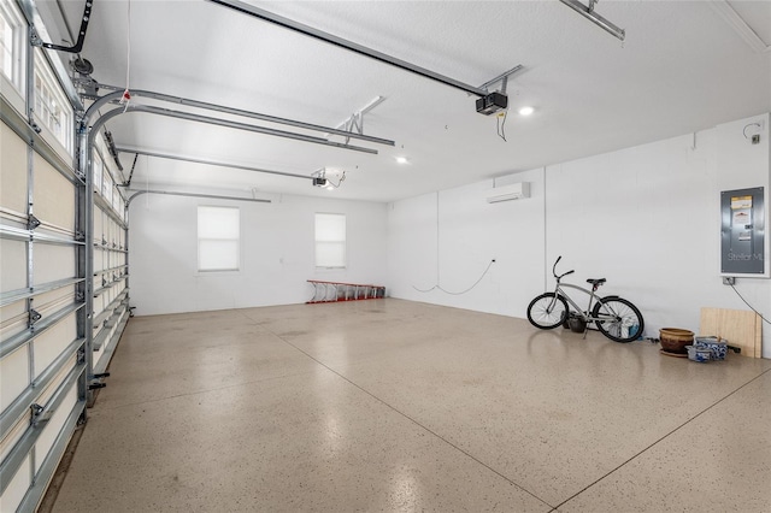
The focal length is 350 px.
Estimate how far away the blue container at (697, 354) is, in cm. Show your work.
Endpoints: (687, 352), (712, 355)
True span ≈ 27.0 cm
Apparent span = √((712 − 687)² + (355 − 352)²) = 25 px
Distance = focal length × true span ÷ apparent span = 350 × 27.0 ÷ 25 = 378.0 cm
